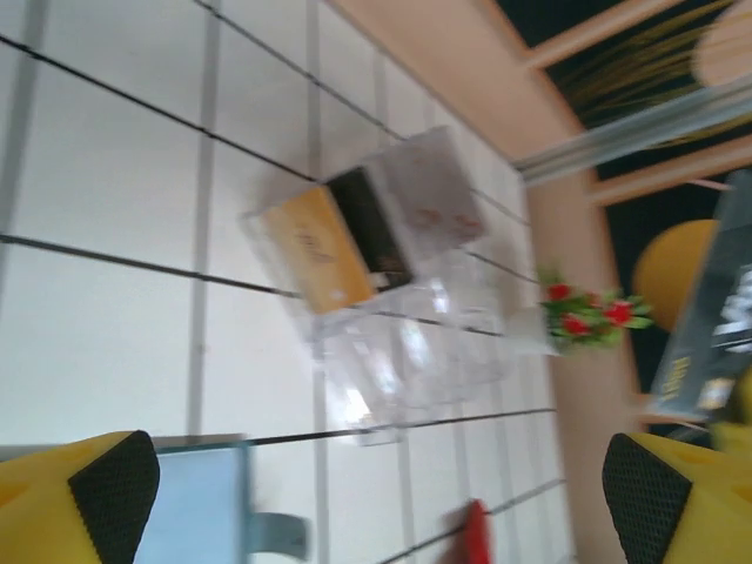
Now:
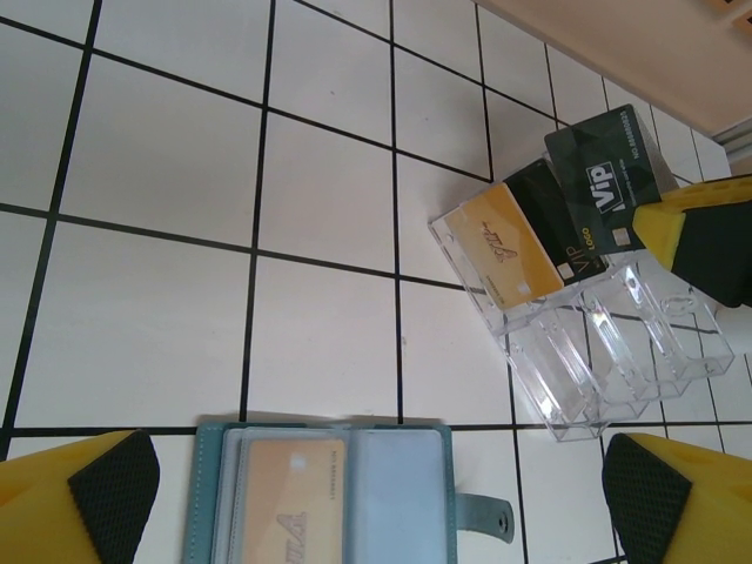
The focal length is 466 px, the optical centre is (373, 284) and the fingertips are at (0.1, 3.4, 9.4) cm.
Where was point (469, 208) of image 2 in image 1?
[287, 207]
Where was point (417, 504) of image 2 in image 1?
[206, 533]
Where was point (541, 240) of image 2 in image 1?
[359, 247]
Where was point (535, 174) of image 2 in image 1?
[355, 181]
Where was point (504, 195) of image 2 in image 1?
[325, 198]
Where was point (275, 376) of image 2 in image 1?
[27, 396]
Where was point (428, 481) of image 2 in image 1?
[221, 505]
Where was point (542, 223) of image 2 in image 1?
[359, 231]
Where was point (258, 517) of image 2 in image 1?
out of view
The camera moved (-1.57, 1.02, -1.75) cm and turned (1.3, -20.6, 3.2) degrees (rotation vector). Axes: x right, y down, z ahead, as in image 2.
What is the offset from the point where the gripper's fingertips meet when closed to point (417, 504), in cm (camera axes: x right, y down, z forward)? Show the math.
Match in image 1: (206, 533)
Lens distortion: small
Without the rotation = (206, 533) rotated by (-1.3, 20.6, -3.2) degrees = (393, 537)
Shift in y = 537 − 504 = 33 px
Pixels from centre = 537 − 284 = 253 px
Depth = (focal length × move down − pixels from centre × move ahead) ÷ shift = (466 × 1.02 − 253 × (-1.75)) ÷ 33 = (475.32 − (-442.75)) ÷ 33 = 918.07 ÷ 33 = 27.8 cm
Right of the camera = (x − centre x) × depth ÷ focal length = (417 − 373) × 27.8 ÷ 466 = 2.6 cm
Down from the camera = (y − centre y) × depth ÷ focal length = (504 − 284) × 27.8 ÷ 466 = 13.1 cm
Offset = (right, down, depth) − fingertips = (2.6, 13.1, 27.8) − (0.1, 3.4, 9.4) = (2.5, 9.7, 18.4) cm
Would the fingertips close on that exact spot? no
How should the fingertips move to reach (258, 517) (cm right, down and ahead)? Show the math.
Match in image 1: out of view, so can't triangulate
Depth ≈ 22.5 cm
Right of the camera ≈ -5.6 cm
Down from the camera ≈ 11.4 cm
Offset = (right, down, depth) − fingertips = (-5.6, 11.4, 22.5) − (0.1, 3.4, 9.4) = (-5.7, 8.0, 13.1) cm
Would the fingertips close on that exact spot? no
